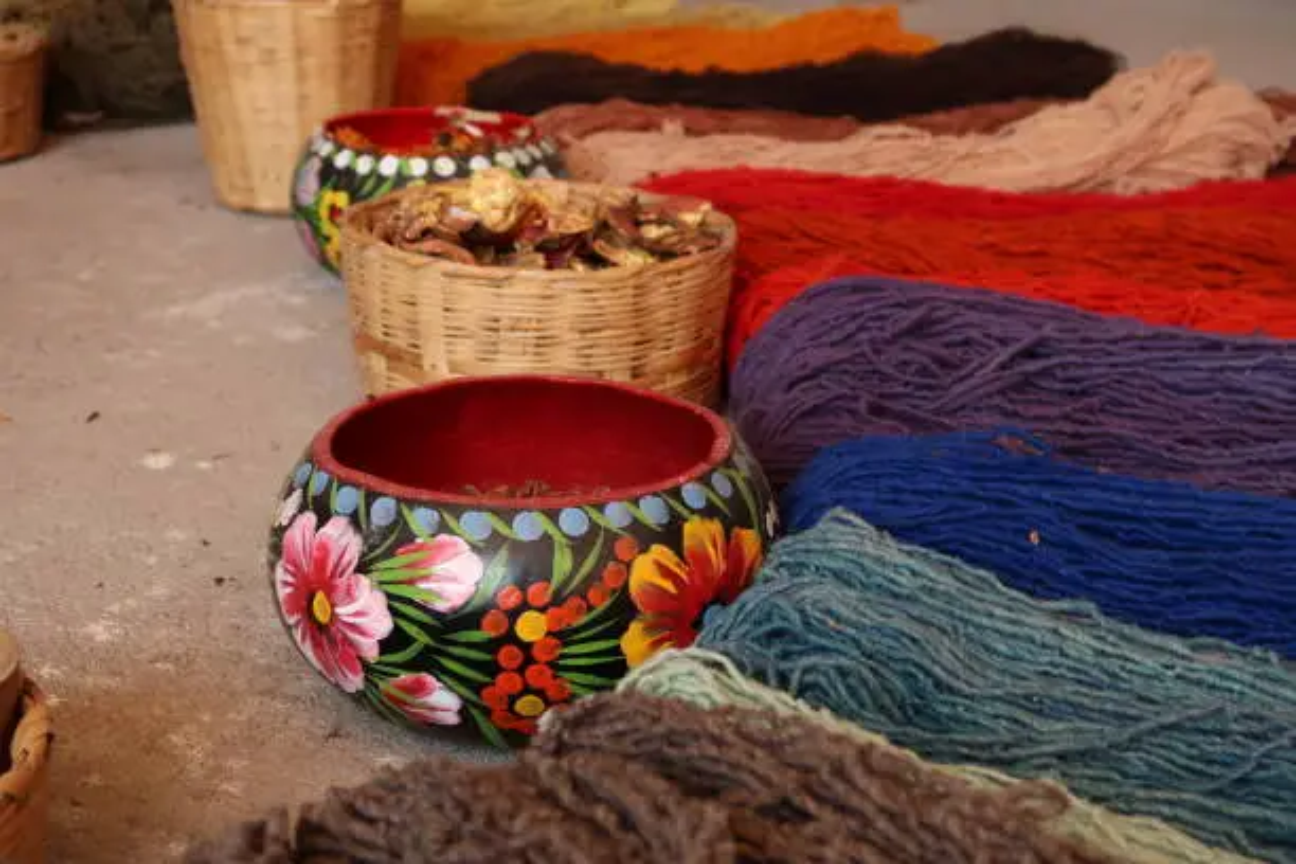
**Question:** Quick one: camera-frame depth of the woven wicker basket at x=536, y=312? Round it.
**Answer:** 1.3 m

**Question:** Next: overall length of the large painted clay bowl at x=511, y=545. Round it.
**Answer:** 0.2 m

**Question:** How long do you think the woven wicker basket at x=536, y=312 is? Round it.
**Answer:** 0.2 m

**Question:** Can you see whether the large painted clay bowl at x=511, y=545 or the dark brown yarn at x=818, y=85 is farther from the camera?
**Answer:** the dark brown yarn

